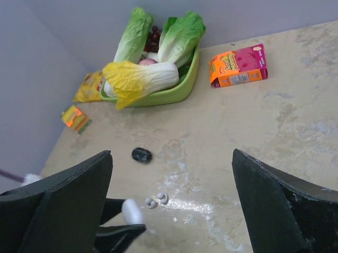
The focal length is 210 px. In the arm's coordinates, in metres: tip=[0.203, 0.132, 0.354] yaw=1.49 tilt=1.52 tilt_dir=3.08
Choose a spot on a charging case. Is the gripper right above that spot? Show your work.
Charging case: at (132, 210)
Where the gripper would land: (244, 235)
Error right in the image ≈ -0.169 m
Error up in the image ≈ 0.030 m
Image right, in the arm's axes = (cos(yaw), sin(yaw)) = (cos(1.49), sin(1.49)) = (0.081, 0.997)
Image up, in the arm's axes = (-sin(yaw), cos(yaw)) = (-0.997, 0.081)
Move = error right × image right + error up × image up = -0.169 × (0.081, 0.997) + 0.030 × (-0.997, 0.081) = (-0.044, -0.166) m
Goal = tip + move = (0.203, 0.132) + (-0.044, -0.166) = (0.159, -0.034) m
Length of the move = √((-0.044)² + (-0.166)²) = 0.172 m
Lined up (within 0.02 m)? 0.172 ≥ 0.02, so no
